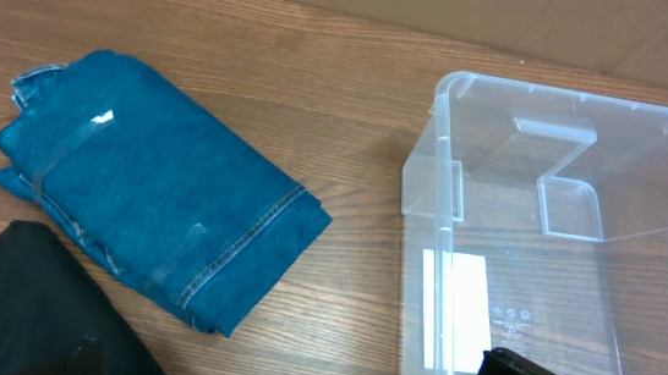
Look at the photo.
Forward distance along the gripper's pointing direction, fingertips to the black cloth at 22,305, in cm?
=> 19.5 centimetres
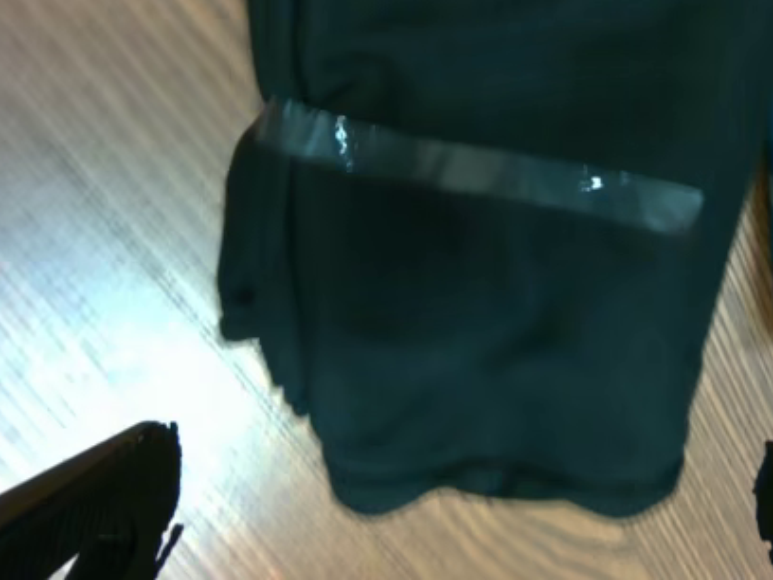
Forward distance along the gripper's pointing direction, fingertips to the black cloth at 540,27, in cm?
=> 10.0 centimetres
